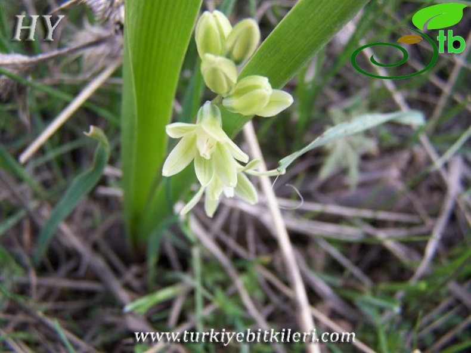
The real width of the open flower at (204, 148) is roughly 0.022 meters.
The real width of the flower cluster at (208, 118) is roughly 0.031 meters.
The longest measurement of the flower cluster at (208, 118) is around 0.049 meters.
